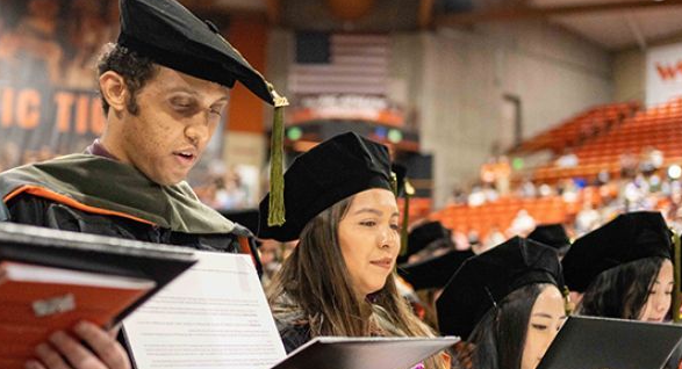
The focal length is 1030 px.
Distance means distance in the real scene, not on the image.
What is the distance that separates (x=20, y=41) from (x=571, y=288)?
45.8 ft

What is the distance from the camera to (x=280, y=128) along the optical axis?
7.73ft

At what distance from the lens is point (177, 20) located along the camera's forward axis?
7.04 ft

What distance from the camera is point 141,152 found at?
217 cm

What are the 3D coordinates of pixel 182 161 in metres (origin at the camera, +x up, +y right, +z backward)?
(0.05, -0.33, -2.17)

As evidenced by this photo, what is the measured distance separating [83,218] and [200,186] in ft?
46.2

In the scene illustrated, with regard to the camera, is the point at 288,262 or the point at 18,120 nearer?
the point at 288,262

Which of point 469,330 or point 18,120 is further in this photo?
point 18,120

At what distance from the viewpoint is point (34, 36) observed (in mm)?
16357

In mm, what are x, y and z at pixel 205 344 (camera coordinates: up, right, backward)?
(-279, -237, -1789)

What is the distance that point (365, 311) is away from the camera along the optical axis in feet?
8.54

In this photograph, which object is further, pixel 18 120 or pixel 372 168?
pixel 18 120

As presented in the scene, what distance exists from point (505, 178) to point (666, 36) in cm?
620

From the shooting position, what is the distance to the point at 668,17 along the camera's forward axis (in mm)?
20758

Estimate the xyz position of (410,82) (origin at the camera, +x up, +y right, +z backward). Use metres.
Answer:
(1.80, 1.22, -18.49)

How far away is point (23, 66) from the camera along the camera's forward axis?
16.2 metres

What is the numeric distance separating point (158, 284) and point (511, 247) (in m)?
2.19

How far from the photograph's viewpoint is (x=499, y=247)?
3239 millimetres

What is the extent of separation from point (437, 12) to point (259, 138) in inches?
153

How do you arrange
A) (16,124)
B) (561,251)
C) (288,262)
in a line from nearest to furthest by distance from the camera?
(288,262)
(561,251)
(16,124)

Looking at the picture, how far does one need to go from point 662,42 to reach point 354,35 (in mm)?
7210

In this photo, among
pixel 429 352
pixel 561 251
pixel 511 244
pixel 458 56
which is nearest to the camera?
pixel 429 352

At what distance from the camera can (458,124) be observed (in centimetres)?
1928
